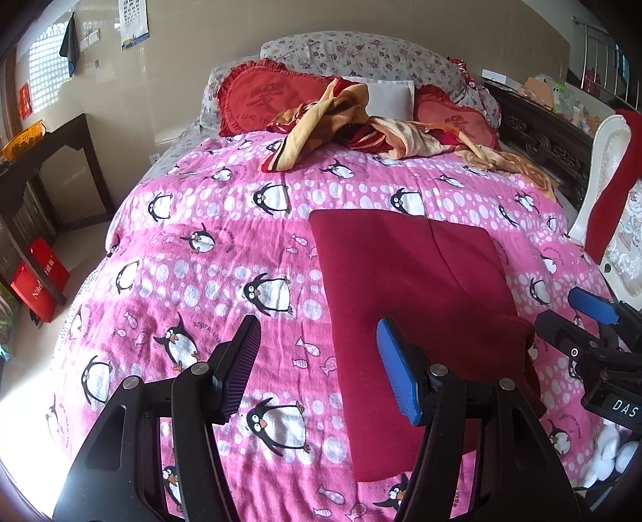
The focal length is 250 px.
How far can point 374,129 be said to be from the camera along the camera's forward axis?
0.40 m

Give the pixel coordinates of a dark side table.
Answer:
(52, 160)

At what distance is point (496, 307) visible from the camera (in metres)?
0.17

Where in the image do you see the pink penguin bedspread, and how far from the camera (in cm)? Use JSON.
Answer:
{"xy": [208, 257], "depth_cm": 26.9}

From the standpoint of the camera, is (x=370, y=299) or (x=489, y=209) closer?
(x=370, y=299)

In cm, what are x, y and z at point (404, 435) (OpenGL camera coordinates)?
(5.8, -11.5, -12.7)

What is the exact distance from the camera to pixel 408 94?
28.21 inches

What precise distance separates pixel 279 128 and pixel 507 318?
18.75 inches

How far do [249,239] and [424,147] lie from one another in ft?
1.22

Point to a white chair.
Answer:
[602, 168]

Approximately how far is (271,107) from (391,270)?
2.230 feet

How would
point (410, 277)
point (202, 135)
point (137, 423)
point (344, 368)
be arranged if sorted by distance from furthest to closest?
1. point (202, 135)
2. point (410, 277)
3. point (344, 368)
4. point (137, 423)

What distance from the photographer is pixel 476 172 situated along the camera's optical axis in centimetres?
38.5

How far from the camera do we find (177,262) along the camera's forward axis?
25.4 centimetres

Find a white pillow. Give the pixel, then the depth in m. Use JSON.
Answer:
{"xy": [391, 96], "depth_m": 0.691}

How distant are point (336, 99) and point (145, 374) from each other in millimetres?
463

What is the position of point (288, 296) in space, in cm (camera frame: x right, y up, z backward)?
(-3.0, -3.5, -25.5)

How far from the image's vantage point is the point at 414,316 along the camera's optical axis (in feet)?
0.57

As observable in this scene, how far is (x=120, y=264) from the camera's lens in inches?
10.32

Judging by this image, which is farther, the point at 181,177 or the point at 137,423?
the point at 181,177

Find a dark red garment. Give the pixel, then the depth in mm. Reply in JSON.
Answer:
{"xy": [421, 305], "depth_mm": 181}

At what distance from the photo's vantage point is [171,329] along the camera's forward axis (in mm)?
209
